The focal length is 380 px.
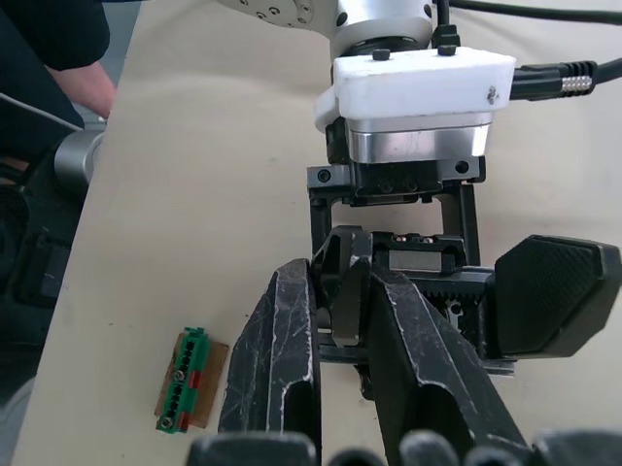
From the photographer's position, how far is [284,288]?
0.269 ft

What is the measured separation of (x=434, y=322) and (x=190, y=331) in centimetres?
13.7

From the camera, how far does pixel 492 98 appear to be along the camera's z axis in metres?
0.100

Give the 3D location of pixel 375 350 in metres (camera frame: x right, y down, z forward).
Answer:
(0.014, 0.026, 0.083)

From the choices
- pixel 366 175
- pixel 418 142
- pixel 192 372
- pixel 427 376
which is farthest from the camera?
pixel 192 372

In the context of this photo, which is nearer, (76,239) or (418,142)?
(418,142)

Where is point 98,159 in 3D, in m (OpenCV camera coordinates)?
(-0.129, -0.043, 0.228)

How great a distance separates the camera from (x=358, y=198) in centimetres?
15.3

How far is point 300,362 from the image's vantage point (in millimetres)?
61

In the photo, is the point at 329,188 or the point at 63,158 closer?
the point at 329,188

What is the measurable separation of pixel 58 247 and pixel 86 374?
0.539ft

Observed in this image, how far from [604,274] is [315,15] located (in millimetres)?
157

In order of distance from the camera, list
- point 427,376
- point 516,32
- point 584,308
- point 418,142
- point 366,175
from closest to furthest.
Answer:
1. point 427,376
2. point 584,308
3. point 418,142
4. point 366,175
5. point 516,32

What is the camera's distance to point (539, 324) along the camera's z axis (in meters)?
0.095

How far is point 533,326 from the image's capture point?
98mm

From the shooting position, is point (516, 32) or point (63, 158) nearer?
point (516, 32)

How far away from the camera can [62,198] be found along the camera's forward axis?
35.5 centimetres

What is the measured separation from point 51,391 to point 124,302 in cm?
5.6

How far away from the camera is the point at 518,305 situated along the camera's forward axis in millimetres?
104

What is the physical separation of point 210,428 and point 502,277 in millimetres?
148

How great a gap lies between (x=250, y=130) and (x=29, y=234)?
8.29 inches

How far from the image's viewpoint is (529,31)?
0.228 metres

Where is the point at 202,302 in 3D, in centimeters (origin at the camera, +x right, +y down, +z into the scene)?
(-5.8, 3.8, 20.1)
